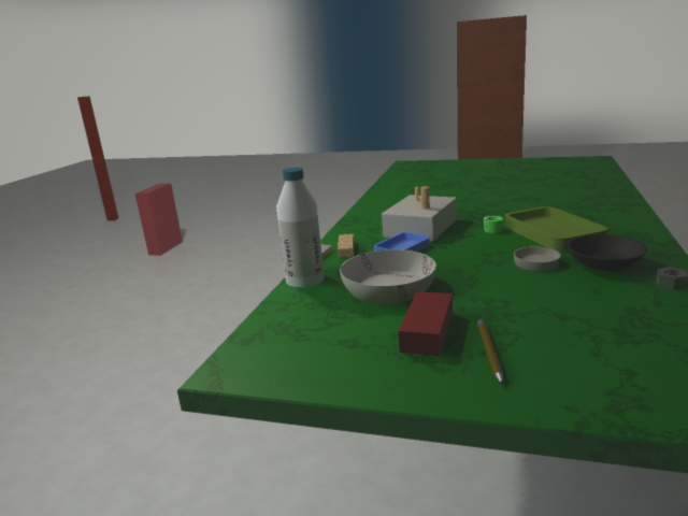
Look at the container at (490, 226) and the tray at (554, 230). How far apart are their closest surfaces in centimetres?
1.0 cm
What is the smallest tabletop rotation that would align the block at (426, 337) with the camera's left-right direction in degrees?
72 degrees
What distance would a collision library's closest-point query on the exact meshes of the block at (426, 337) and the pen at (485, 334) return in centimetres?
3.3 cm
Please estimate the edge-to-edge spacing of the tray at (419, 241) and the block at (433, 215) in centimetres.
0.6 cm
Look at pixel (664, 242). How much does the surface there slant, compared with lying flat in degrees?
0 degrees
